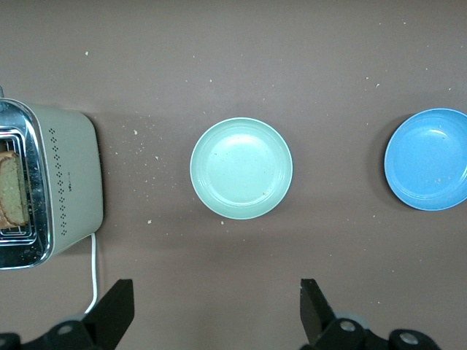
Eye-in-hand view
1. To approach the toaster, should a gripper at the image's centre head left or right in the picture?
left
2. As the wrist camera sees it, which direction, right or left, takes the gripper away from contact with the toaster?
right
